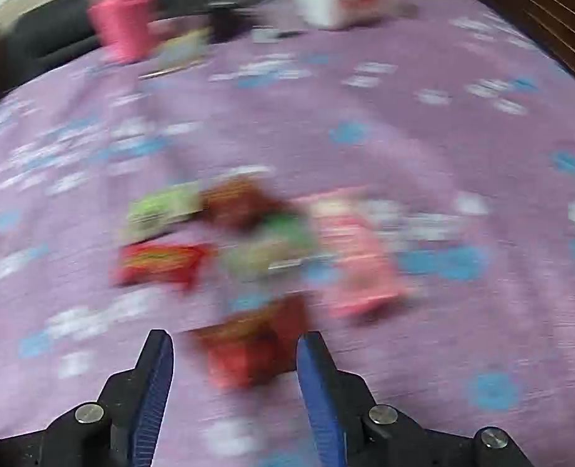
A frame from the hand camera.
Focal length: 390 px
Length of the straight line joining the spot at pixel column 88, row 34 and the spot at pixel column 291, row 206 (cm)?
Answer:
152.1
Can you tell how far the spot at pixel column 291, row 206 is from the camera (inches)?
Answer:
9.7
